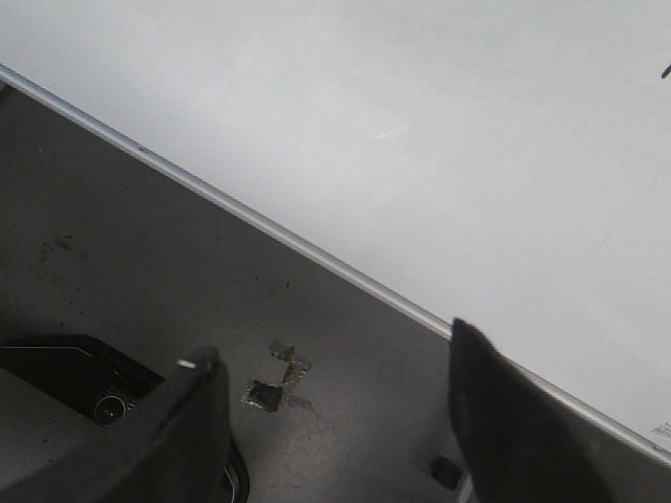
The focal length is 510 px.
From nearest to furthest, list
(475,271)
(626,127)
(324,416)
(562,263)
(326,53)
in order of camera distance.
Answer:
1. (626,127)
2. (326,53)
3. (562,263)
4. (475,271)
5. (324,416)

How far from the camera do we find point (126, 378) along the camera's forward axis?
94.7 centimetres

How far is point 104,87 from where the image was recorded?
43.5cm

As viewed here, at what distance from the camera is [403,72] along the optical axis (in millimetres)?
328

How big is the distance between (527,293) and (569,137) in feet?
0.438

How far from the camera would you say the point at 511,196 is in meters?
0.352

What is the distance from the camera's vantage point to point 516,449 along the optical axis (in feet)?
0.289

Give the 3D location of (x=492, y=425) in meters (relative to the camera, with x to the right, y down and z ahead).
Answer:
(0.030, 0.035, 0.096)

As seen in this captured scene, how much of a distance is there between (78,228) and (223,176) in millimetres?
791

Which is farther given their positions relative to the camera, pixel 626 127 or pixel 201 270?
pixel 201 270

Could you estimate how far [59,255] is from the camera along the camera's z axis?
3.555ft

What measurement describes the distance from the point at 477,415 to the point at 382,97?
274 mm

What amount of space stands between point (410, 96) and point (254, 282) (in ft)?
2.733

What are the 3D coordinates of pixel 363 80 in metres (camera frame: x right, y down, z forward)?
(0.020, -0.105, 0.341)

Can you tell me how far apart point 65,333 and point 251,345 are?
368 millimetres

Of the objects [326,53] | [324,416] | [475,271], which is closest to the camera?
[326,53]

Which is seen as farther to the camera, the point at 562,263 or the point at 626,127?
the point at 562,263

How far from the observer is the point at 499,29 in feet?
0.956

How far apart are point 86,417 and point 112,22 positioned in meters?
0.658

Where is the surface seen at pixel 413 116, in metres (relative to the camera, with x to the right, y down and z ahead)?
(0.054, -0.081, 0.343)

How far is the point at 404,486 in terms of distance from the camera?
105.5 cm

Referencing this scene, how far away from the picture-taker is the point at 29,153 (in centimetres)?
112.8

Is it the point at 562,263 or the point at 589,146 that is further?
the point at 562,263
